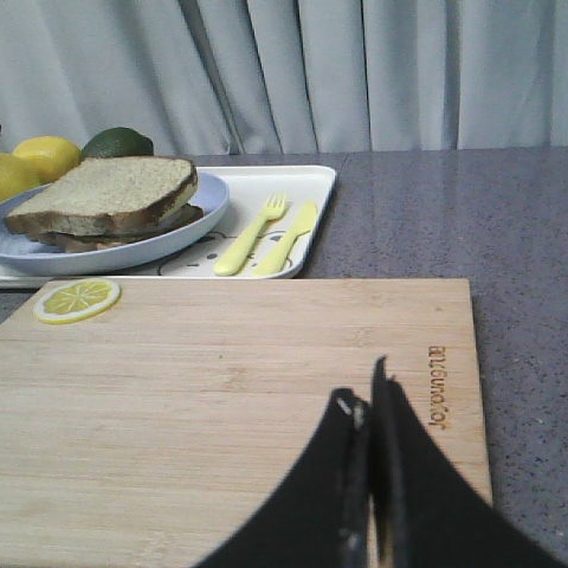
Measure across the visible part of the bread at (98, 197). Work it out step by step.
True size ~ 14.3 cm
Opposite edges: (25, 201), (194, 192)
Size in pixels = sqrt((194 - 25)**2 + (201 - 192)**2) = 169 px
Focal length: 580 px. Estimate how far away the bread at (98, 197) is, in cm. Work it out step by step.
Distance = focal length * true size / size in pixels = 580 * 14.3 / 169 = 49.1 cm
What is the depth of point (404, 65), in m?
0.711
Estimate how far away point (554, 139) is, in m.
0.744
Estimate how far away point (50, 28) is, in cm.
73.0
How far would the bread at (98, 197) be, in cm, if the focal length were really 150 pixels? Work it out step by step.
Distance = focal length * true size / size in pixels = 150 * 14.3 / 169 = 12.7 cm
